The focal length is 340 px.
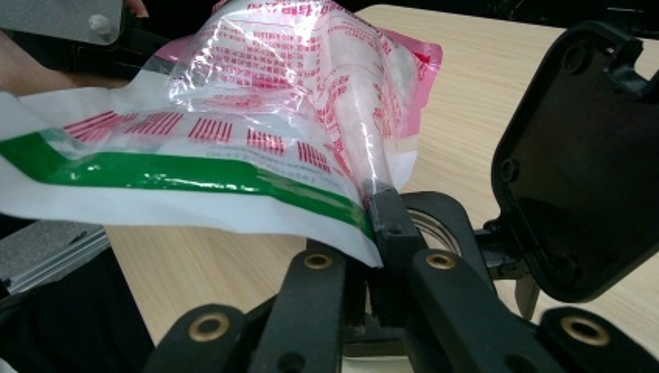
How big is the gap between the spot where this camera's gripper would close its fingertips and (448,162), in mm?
218

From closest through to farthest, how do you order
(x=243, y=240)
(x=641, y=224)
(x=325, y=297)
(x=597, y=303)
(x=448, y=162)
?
(x=325, y=297) → (x=641, y=224) → (x=597, y=303) → (x=243, y=240) → (x=448, y=162)

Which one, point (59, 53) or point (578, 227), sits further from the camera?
point (59, 53)

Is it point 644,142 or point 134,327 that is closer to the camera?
point 644,142

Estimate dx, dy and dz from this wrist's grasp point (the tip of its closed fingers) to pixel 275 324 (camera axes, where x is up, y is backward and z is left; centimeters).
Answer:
(-1.6, 5.8, 1.7)

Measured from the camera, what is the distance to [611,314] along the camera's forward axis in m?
0.19

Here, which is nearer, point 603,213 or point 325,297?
point 325,297

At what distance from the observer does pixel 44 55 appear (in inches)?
5.08

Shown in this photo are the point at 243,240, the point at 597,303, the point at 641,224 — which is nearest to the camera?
the point at 641,224

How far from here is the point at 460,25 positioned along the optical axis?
52.8 cm

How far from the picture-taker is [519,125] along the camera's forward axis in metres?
0.14

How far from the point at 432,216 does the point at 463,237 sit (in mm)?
17

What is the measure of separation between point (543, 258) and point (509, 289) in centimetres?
10.3

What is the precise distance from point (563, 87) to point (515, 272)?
7.2cm

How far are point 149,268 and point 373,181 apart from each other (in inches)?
9.31

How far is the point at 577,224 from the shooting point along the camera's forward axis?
107 mm

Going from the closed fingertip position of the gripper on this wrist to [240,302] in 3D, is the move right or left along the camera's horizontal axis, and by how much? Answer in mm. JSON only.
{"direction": "left", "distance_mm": 70}

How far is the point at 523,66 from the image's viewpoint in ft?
1.34

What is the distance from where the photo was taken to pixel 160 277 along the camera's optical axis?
26.1 centimetres

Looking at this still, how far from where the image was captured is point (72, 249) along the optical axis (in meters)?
1.25

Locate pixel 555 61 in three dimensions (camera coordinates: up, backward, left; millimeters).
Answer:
(44, -119, -81)

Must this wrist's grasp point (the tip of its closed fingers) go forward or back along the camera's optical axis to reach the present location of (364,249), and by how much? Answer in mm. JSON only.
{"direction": "back", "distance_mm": 33}

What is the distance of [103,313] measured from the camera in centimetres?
29.5

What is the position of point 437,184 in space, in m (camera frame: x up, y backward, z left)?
(0.002, -0.286, -0.092)

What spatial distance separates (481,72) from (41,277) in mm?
1496

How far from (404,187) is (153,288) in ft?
0.71

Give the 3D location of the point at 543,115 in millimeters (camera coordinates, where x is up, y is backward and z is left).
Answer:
(27, -127, -81)
